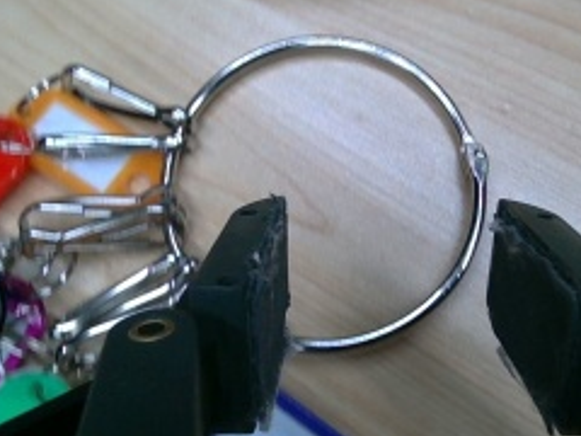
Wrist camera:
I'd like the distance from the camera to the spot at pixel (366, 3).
~15.8 cm.

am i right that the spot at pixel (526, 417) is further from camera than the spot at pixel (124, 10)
No.

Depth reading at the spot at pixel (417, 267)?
~13.3 cm.

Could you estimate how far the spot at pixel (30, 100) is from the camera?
~14.7 cm.

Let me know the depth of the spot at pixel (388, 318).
~13.0 cm.

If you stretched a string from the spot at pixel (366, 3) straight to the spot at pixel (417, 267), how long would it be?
~8.2 cm.

